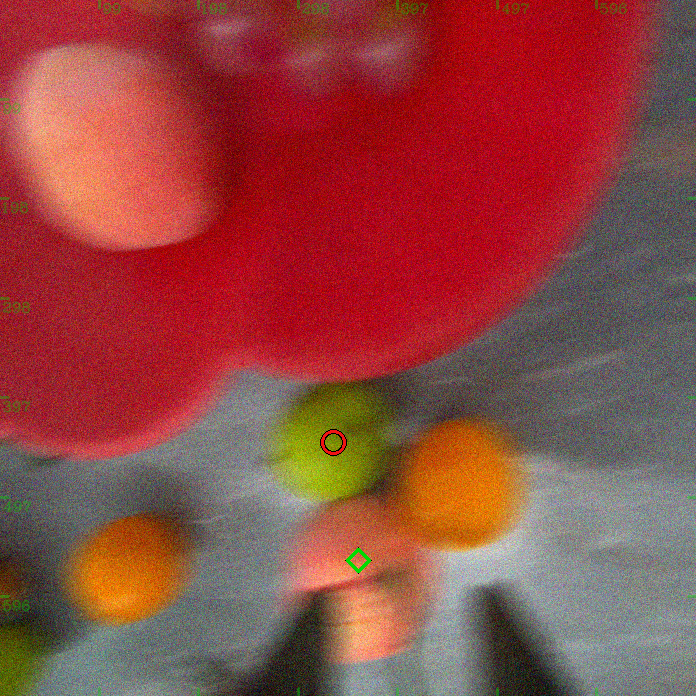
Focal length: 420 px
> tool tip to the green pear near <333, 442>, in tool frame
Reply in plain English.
The fingertips will meet the green pear near <333, 442> after a gripper-frame move of 17 millimetres to the left, 23 millimetres up and 27 millimetres forward.
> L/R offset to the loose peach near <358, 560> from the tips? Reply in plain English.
Centering the tool tip on the loose peach near <358, 560> calls for a sideways translation of 11 millimetres to the left.
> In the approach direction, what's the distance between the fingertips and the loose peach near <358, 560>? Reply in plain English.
Looking down the gripper's axis, the fingertips are behind the loose peach near <358, 560> by 16 millimetres.
